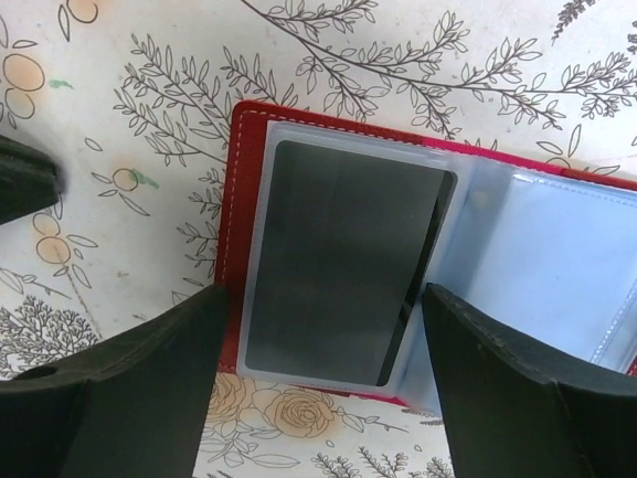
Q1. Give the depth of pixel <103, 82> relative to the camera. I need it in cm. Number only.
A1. 13.5

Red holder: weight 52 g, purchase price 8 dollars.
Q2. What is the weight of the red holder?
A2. 52 g

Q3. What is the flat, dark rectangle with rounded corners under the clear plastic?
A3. A black card

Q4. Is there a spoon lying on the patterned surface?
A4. No, there is no spoon in view.

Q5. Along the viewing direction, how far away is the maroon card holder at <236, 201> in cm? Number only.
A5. 14.5

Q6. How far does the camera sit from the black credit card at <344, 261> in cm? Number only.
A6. 14.9

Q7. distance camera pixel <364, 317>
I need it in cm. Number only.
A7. 15.7

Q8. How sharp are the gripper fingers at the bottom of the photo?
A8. Blurry and out of focus

